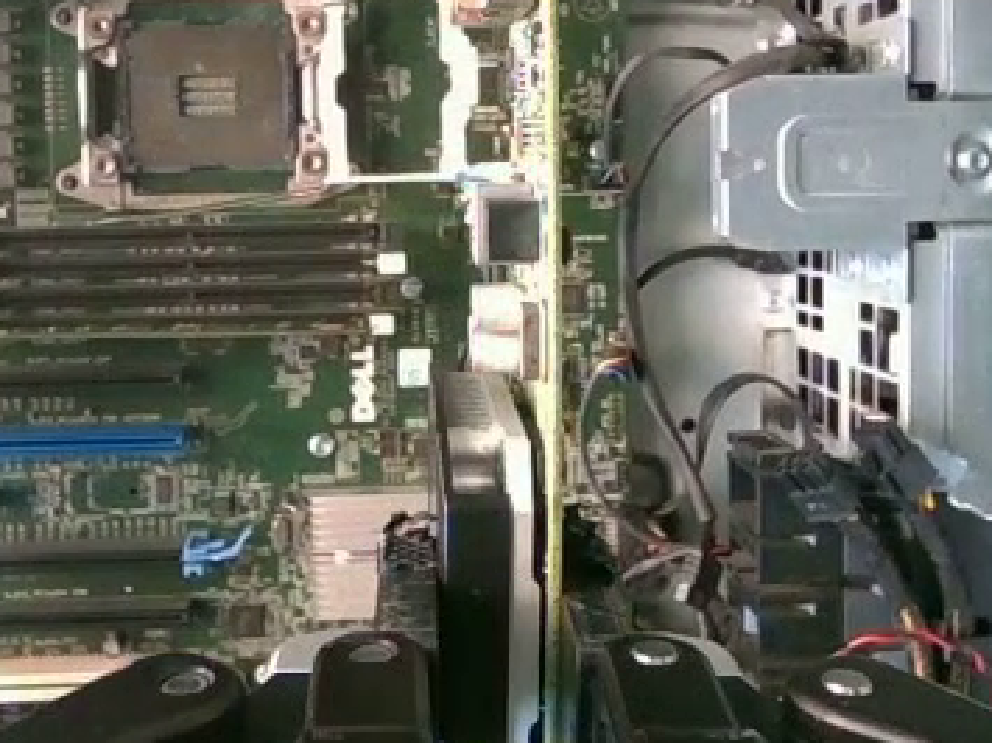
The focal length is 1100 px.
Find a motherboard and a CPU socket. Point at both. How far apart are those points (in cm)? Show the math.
Motherboard: at (146, 210), depth ≈ 37.3 cm
CPU socket: at (208, 79), depth ≈ 37.2 cm
Offset across the image ≈ 4.9 cm
Depth offset = 37.3 − 37.2 = 0.1 cm
Distance = √(offset across the image² + depth offset²) = √(4.9² + 0.1²) = 4.9 cm
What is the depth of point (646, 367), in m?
0.374
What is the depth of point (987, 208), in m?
0.307
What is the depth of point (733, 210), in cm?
30.4
